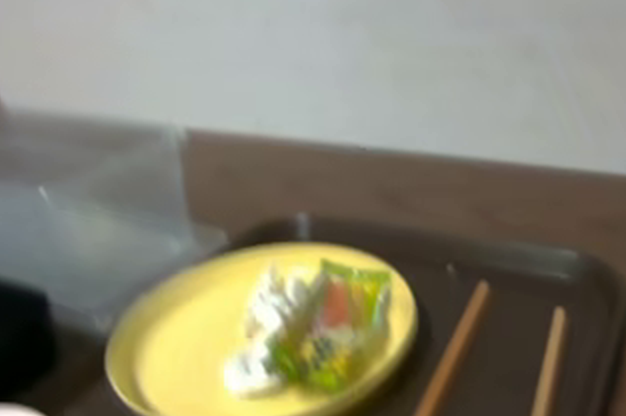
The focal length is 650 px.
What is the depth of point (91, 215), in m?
0.431
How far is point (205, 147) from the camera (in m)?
0.761
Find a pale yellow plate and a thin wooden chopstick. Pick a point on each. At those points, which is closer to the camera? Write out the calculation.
Pale yellow plate: pixel (179, 333), depth: about 42.2 cm
Thin wooden chopstick: pixel (431, 401), depth: about 35.1 cm
Depths: 35.1 < 42.2
Closer: thin wooden chopstick
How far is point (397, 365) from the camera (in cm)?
38.2
